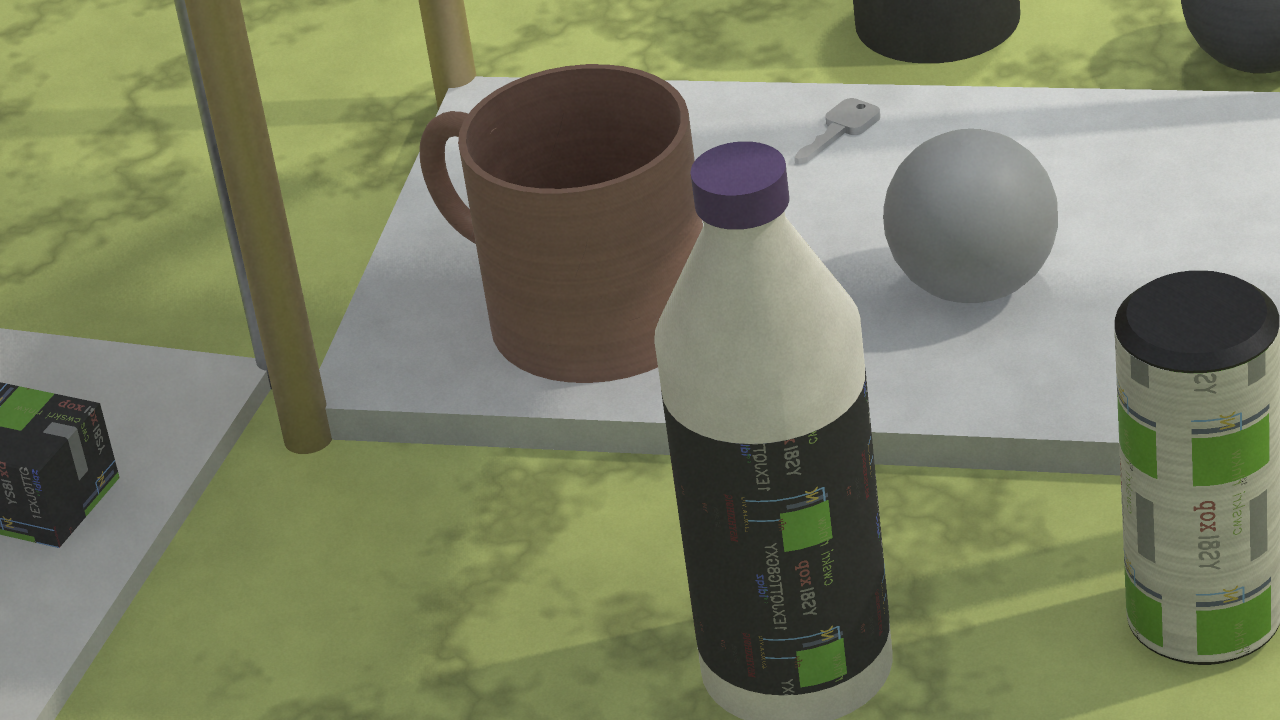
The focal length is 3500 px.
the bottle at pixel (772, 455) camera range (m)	1.1
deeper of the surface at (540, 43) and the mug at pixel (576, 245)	surface at (540, 43)
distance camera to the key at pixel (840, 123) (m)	1.5
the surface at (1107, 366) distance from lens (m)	1.3
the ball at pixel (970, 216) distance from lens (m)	1.3
